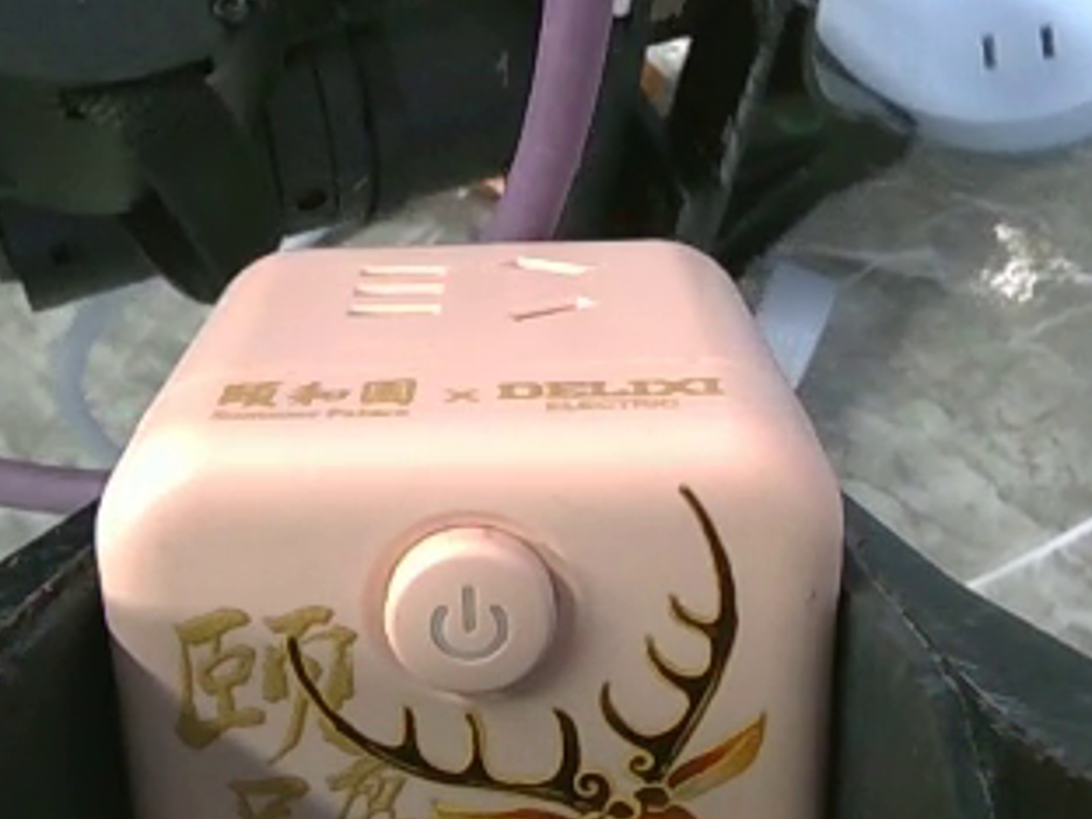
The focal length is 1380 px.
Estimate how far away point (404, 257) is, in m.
0.143
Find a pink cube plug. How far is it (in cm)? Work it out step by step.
Location: (467, 677)
Endpoints: (119, 649), (829, 633)
Size in the image = √((829 − 119)² + (649 − 633)²) = 710 px
Actual size ≈ 5.2 cm
Depth = focal length × actual size ÷ size in the image = 1380 × 5.2 ÷ 710 = 10.1 cm
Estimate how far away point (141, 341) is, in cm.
44.9
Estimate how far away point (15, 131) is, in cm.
17.8
